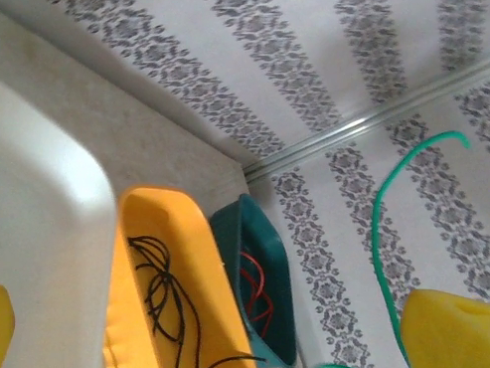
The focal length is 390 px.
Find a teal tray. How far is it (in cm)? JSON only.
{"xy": [237, 219], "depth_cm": 55.3}
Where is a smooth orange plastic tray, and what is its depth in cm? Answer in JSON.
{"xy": [140, 358], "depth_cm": 30.2}
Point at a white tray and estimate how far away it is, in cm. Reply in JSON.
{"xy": [1, 201], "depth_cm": 30.7}
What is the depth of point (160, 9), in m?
0.478
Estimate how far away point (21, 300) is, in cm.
28.8
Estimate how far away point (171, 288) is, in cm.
44.8
